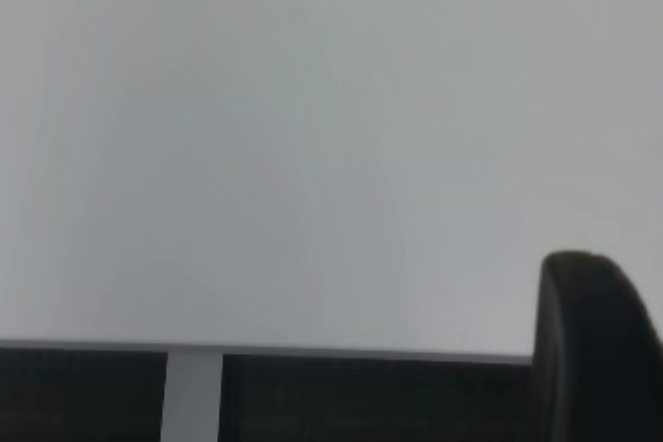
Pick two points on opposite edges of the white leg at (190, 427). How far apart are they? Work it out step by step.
Physical span ≈ 6.0 cm
Edge pixels: (161, 426), (218, 429)
Span in pixels = √((218 - 161)² + (429 - 426)²) = 57 px
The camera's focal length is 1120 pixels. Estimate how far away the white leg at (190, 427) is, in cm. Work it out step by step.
Distance from the camera = focal length × physical span / span in pixels = 1120 × 6.0 / 57 = 117.9 cm
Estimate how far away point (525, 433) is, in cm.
121.0
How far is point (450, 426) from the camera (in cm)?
121.0
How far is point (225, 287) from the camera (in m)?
0.470
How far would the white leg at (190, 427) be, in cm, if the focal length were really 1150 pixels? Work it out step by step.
Distance from the camera = focal length × physical span / span in pixels = 1150 × 6.0 / 57 = 121.1 cm
